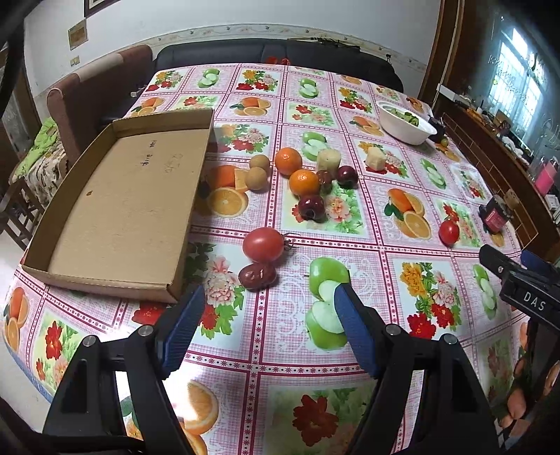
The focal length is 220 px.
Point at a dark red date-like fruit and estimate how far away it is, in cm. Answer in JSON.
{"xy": [257, 276], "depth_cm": 17.1}
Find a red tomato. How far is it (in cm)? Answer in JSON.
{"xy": [263, 244], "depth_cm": 17.7}
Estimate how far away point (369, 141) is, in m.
0.350
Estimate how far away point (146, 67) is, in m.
1.140
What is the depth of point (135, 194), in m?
0.230
